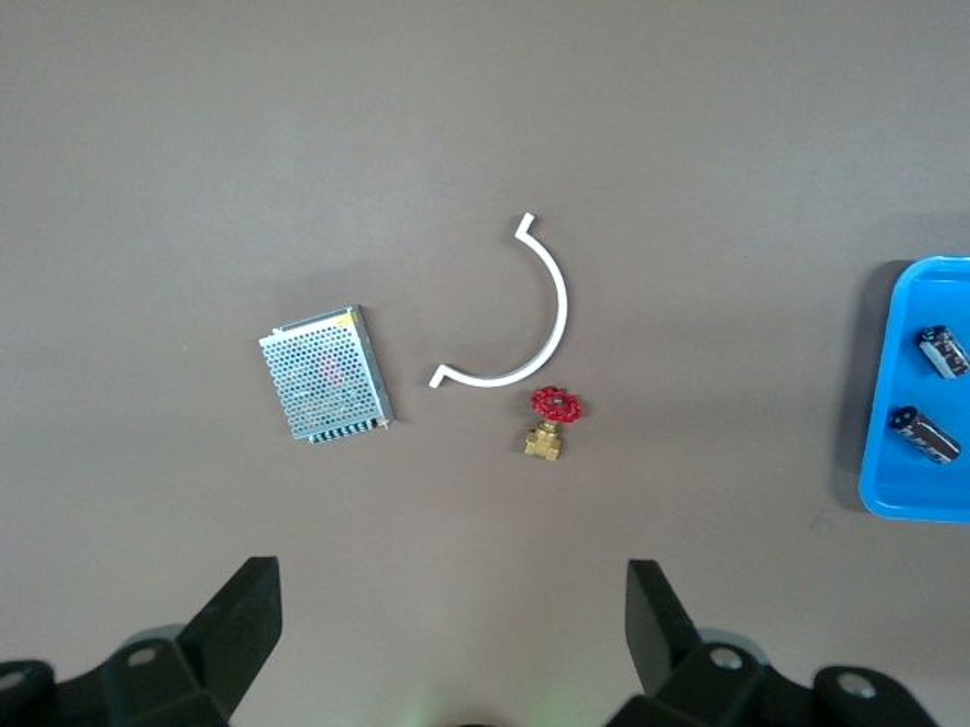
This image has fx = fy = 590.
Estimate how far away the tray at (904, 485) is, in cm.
59.7
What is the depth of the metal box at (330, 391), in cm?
61.0
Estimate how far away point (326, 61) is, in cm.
56.9
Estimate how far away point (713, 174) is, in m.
0.569
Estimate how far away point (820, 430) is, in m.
0.612
